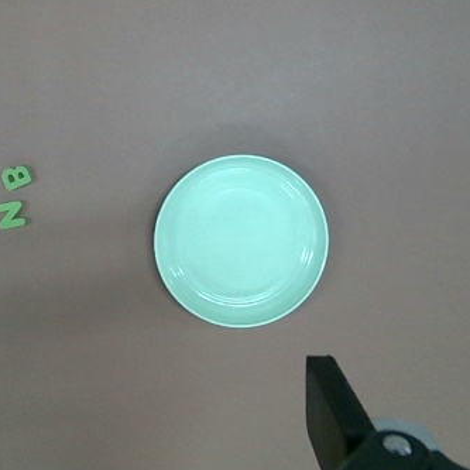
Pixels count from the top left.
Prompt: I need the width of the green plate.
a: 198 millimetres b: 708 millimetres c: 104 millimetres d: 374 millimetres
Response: a

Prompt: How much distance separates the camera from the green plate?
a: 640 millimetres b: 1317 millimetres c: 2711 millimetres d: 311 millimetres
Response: a

